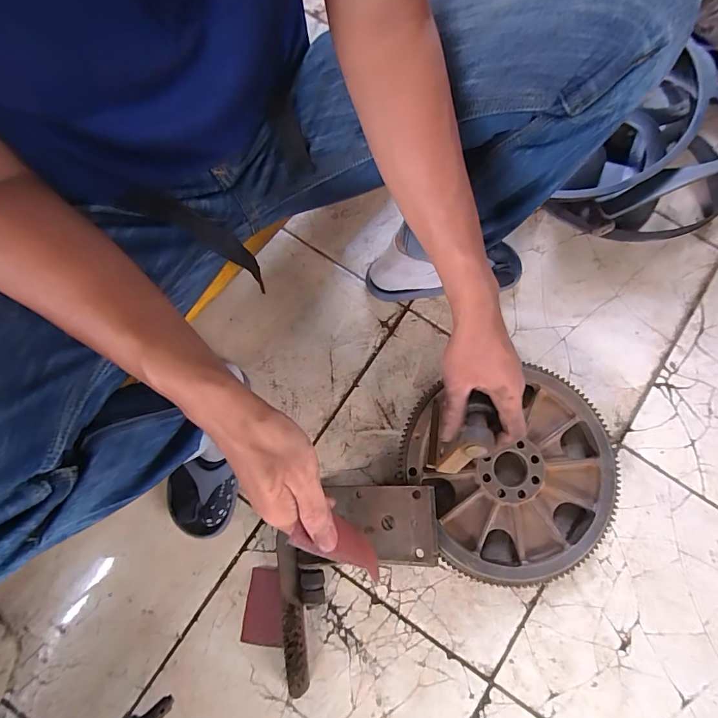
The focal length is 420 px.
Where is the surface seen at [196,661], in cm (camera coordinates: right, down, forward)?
(-23.2, 43.3, 59.3)

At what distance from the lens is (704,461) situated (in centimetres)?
65.0

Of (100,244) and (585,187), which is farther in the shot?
(585,187)

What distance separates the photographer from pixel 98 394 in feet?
1.10

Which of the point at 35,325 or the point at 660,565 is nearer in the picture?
the point at 35,325

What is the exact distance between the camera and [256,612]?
609 millimetres

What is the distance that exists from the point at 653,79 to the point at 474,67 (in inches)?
5.59

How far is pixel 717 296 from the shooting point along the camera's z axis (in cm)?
71.0

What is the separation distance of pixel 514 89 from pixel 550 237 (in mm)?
454

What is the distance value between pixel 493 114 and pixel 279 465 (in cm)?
33.5

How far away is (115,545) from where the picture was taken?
2.067ft

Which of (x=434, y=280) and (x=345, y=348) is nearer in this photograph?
(x=434, y=280)

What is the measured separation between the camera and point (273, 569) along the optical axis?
62.1 centimetres

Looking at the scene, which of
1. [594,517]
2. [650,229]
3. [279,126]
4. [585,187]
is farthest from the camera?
[650,229]

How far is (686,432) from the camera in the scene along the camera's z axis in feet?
2.17

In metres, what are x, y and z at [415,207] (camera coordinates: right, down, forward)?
(0.049, -0.129, 0.359)

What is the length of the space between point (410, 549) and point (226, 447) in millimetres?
385

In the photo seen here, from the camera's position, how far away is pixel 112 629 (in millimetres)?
606

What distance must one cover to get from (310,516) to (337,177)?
0.33 meters

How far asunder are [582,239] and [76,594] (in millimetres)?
987

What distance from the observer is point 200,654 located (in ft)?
1.95

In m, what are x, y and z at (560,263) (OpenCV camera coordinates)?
(0.353, -0.167, 0.724)

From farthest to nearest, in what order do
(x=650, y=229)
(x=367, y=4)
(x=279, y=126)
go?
(x=650, y=229), (x=279, y=126), (x=367, y=4)
